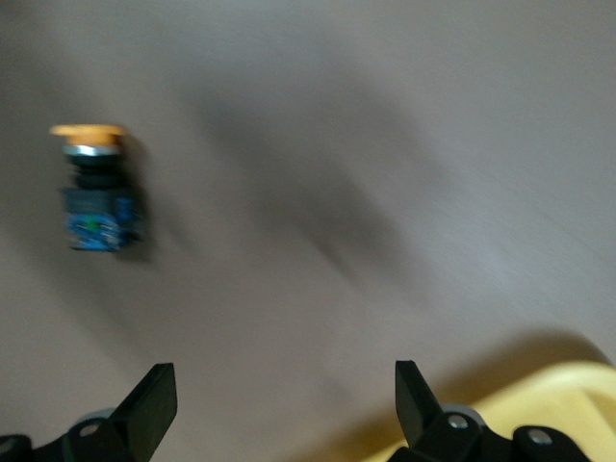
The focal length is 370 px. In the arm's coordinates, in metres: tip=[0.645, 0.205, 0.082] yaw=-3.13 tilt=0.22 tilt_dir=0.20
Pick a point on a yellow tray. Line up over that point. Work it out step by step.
Yellow tray: at (570, 403)
Going straight down, the gripper lands at: (319, 304)
Offset right in the picture: about 0.152 m
Offset up in the picture: about -0.054 m
Picture right, in the arm's axes = (cos(yaw), sin(yaw)) = (cos(-3.13), sin(-3.13)) = (-1.000, -0.012)
Picture up, in the arm's axes = (-sin(yaw), cos(yaw)) = (0.012, -1.000)
Move = offset right * picture right + offset up * picture up = 0.152 * (-1.000, -0.012) + (-0.054) * (0.012, -1.000) = (-0.153, 0.052) m
New position = tip + move = (0.645, 0.205) + (-0.153, 0.052) = (0.492, 0.257) m
Distance to move = sqrt((-0.153)^2 + 0.052^2) = 0.162 m
Lined up already (within 0.02 m)? 0.162 >= 0.02, so no
